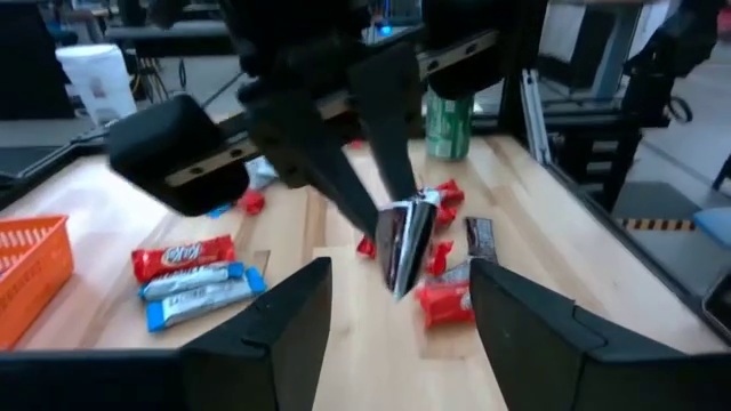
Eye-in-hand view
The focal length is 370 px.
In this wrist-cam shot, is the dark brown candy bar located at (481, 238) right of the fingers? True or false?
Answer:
true
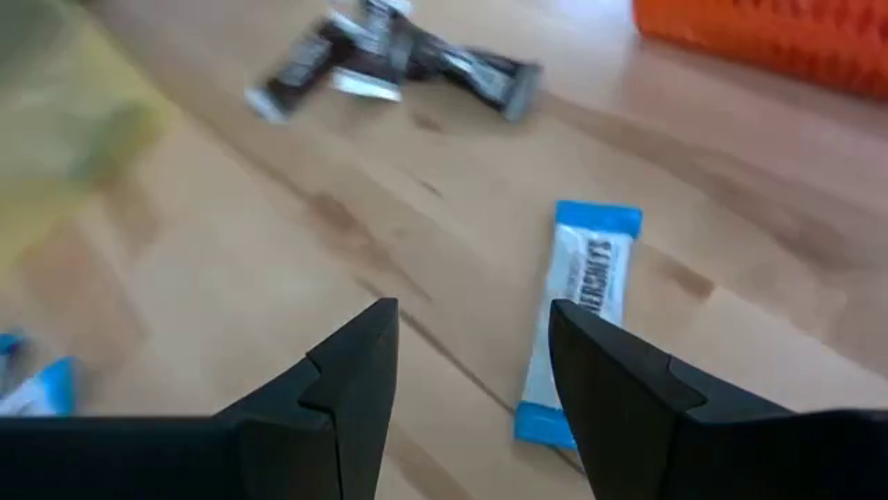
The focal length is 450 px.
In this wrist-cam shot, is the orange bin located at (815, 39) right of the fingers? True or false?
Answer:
true
